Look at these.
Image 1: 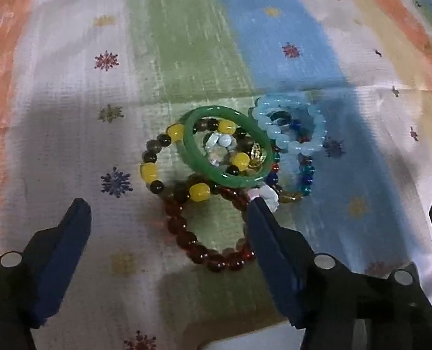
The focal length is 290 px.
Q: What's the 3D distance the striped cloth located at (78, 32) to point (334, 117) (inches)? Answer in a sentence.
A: Going straight from the striped cloth located at (78, 32) to point (334, 117) covers 10.5 inches.
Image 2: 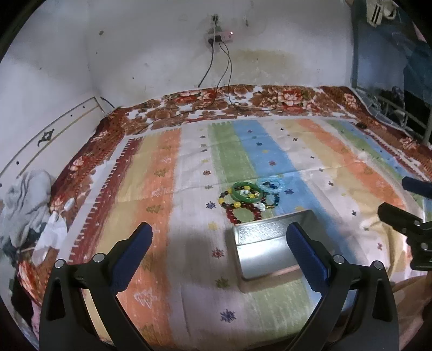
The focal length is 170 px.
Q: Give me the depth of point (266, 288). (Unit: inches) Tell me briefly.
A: The camera depth at point (266, 288) is 8.4 inches.
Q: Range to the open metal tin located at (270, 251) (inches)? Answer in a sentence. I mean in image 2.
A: The picture puts the open metal tin located at (270, 251) at a depth of 10.4 inches.
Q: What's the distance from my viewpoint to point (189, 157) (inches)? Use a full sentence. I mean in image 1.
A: The distance from the camera to point (189, 157) comes out to 8.6 inches.
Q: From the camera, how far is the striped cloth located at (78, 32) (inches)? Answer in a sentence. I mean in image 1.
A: The z-distance from the camera to the striped cloth located at (78, 32) is 9.4 inches.
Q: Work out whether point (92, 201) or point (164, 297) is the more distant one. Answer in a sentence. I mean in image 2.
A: In terms of distance to the camera, between point (92, 201) and point (164, 297) the larger belongs to point (92, 201).
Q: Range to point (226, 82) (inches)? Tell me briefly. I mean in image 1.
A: Point (226, 82) sits 10.0 inches from the camera.
